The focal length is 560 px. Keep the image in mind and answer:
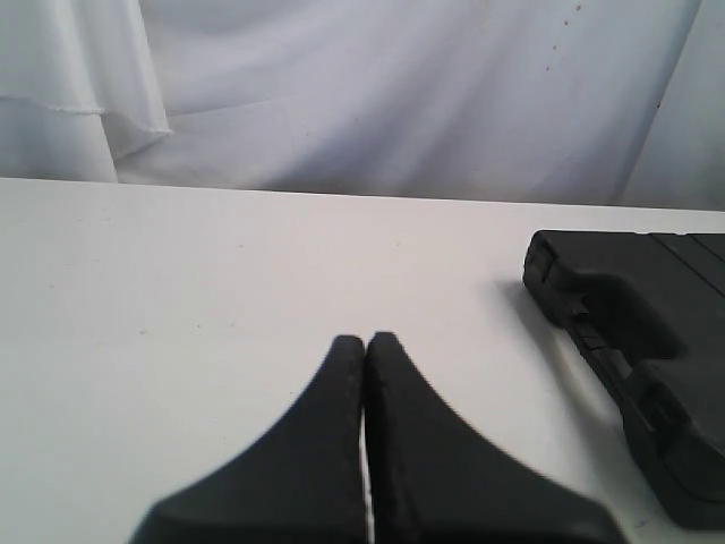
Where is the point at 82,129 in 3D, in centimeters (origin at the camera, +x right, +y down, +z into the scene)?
(-38.7, -16.3, 78.3)

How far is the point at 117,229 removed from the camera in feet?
1.98

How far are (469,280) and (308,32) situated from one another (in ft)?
1.53

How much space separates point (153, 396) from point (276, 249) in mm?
222

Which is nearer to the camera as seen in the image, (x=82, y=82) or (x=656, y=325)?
(x=656, y=325)

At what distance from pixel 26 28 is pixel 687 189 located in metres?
0.96

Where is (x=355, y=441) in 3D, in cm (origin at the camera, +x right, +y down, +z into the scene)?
(-0.1, 2.6, 7.5)

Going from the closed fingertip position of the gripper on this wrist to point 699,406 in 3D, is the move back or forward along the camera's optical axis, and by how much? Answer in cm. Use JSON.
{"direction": "forward", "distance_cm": 19.5}

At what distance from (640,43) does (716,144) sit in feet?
0.62

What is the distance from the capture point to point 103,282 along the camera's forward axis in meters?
0.51

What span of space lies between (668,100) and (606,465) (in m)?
0.67

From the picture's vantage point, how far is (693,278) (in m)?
0.45

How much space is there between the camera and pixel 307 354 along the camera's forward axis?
0.43 meters

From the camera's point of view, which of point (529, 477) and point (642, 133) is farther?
point (642, 133)

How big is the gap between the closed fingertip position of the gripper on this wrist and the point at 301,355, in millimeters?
320

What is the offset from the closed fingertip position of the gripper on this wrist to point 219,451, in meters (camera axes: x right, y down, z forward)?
(-0.089, 0.095, 0.229)

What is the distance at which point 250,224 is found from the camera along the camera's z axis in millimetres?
627

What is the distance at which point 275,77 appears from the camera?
0.83 meters

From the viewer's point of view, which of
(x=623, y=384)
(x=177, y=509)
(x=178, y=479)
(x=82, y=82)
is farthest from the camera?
(x=82, y=82)

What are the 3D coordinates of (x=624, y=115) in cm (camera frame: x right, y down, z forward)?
(40.5, -20.2, 86.4)

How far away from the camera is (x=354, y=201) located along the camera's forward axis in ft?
2.29

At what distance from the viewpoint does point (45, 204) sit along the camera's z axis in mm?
648

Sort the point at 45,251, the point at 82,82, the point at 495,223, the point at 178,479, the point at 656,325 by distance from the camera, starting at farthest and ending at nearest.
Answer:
1. the point at 82,82
2. the point at 495,223
3. the point at 45,251
4. the point at 656,325
5. the point at 178,479

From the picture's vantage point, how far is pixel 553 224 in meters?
0.66

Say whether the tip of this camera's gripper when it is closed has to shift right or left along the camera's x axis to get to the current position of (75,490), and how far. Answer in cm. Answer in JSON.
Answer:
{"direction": "left", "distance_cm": 16.4}

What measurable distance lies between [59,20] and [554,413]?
2.398 feet
